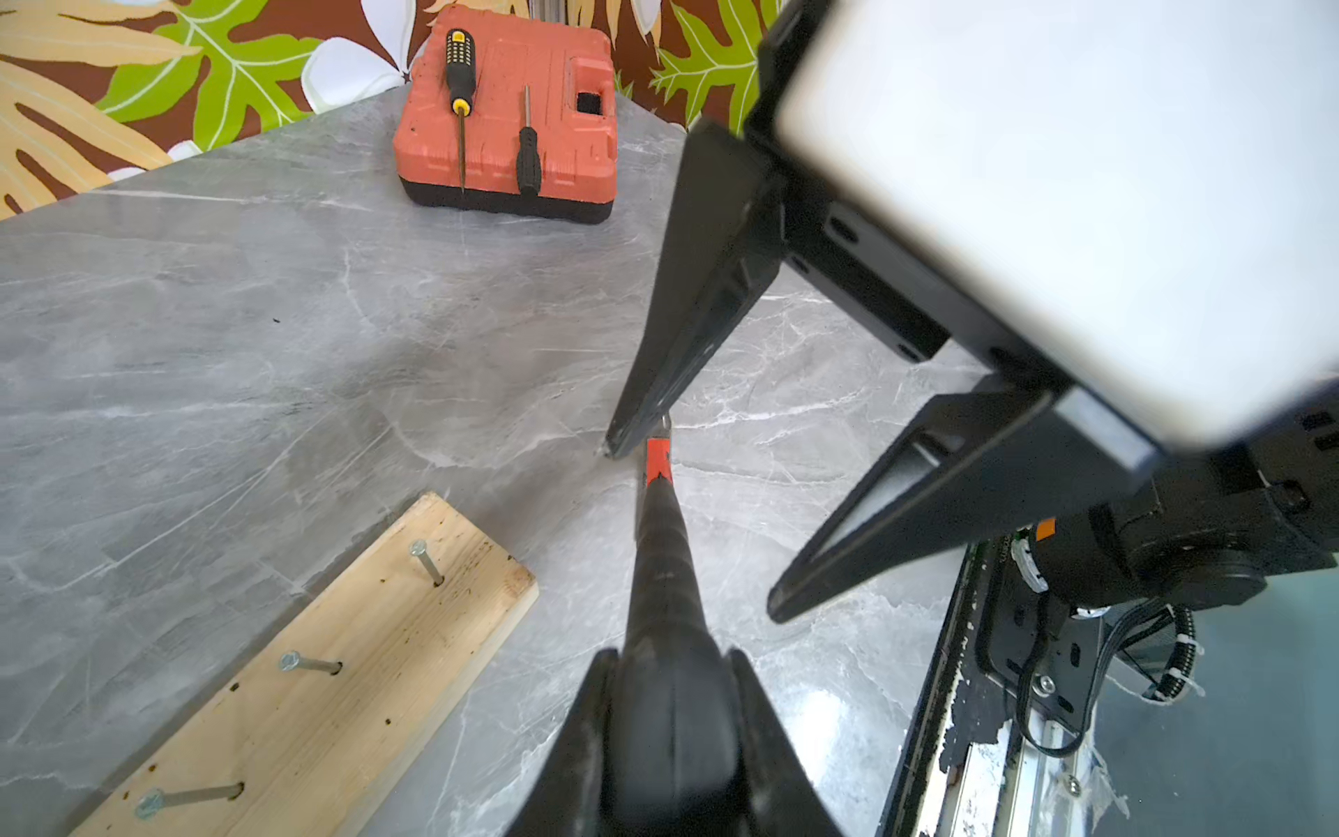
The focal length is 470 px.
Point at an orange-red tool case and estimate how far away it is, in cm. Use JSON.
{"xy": [551, 56], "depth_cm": 50.4}
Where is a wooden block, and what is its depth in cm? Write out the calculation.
Pixel: (318, 736)
Edges: (256, 656), (388, 793)
Span in the image = √((388 − 256)² + (793 − 656)²) = 190 px
Real span ≈ 8.5 cm
Depth = focal length × real span / span in the image = 470 × 8.5 / 190 = 21.0 cm
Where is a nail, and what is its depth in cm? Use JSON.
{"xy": [420, 545], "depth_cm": 23.4}
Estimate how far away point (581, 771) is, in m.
0.07
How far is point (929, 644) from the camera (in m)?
0.32
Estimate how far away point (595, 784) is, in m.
0.07
